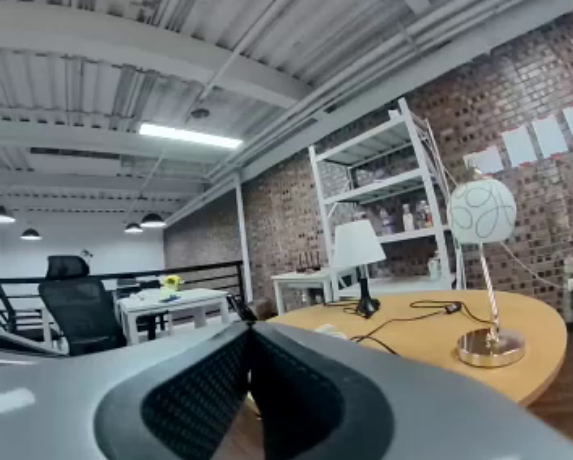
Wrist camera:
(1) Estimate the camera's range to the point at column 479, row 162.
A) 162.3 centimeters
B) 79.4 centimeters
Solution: A
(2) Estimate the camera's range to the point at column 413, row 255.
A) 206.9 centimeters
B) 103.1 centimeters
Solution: A
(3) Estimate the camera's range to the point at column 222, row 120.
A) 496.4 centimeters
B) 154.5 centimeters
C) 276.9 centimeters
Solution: C
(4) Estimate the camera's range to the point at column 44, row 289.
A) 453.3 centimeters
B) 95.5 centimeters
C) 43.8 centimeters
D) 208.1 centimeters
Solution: B
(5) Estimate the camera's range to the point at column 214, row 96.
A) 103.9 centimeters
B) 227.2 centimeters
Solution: B
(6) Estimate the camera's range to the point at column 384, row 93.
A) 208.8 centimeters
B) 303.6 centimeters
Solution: A
